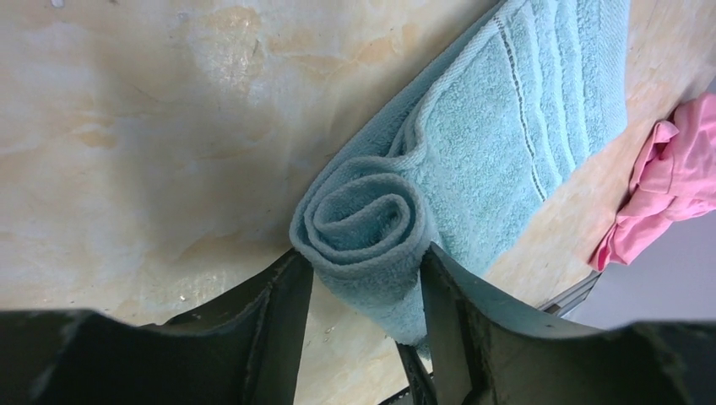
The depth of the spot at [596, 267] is 562 millimetres.
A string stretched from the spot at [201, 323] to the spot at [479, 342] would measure 53 millimetres.
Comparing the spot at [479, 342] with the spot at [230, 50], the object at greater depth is the spot at [230, 50].
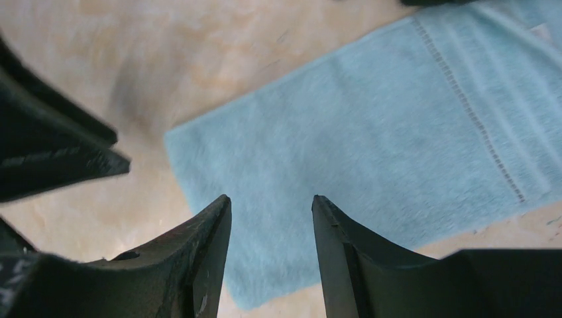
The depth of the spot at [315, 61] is 229 millimetres.
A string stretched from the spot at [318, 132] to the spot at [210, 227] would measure 149 millimetres.
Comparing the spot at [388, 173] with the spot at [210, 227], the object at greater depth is the spot at [388, 173].
